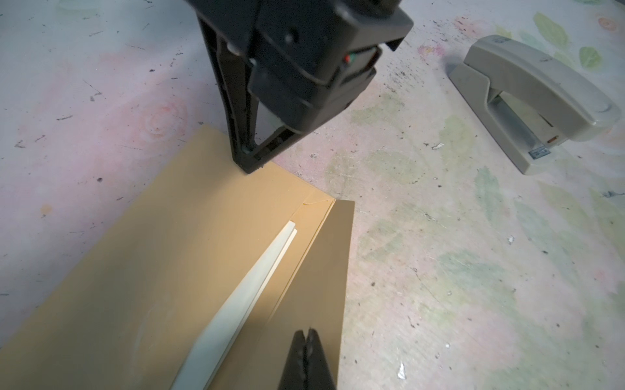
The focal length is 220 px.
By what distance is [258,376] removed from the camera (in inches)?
4.53

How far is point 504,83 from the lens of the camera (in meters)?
0.164

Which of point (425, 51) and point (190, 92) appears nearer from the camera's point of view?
point (190, 92)

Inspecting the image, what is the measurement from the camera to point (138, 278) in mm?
129

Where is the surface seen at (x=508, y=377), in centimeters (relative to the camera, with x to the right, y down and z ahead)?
(11.8, 8.7, 12.5)

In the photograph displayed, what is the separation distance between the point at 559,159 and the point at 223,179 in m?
0.266

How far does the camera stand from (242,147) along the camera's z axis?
0.437ft

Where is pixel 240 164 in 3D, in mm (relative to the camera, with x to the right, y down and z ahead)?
(-43, -30, 145)

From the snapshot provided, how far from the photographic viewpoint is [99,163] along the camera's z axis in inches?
5.95

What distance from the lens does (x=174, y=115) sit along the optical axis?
16.8cm

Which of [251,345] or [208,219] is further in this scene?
[208,219]

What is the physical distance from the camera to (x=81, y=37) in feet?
0.618

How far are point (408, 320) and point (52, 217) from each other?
229 mm

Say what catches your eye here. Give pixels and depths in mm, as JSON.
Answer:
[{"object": "golden-tan envelope", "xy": [135, 270], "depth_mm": 130}, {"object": "cream letter", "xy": [250, 290], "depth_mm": 130}, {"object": "beige stapler", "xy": [531, 98], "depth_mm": 152}]

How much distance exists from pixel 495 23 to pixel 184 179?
34.0 cm

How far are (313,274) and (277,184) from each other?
0.062m

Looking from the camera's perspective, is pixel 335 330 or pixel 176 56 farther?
pixel 176 56

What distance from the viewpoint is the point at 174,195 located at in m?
0.147
